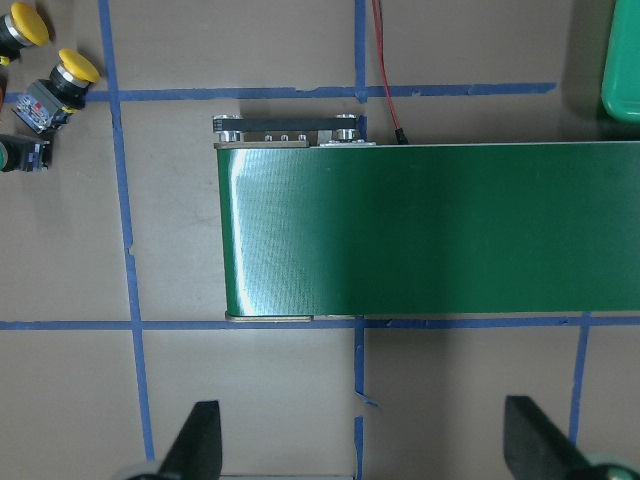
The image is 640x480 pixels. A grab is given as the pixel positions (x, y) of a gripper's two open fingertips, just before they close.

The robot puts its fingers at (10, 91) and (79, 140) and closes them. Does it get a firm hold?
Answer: Yes

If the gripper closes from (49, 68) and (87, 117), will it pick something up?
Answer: Yes

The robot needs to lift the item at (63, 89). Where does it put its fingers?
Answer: [[42, 71], [87, 118]]

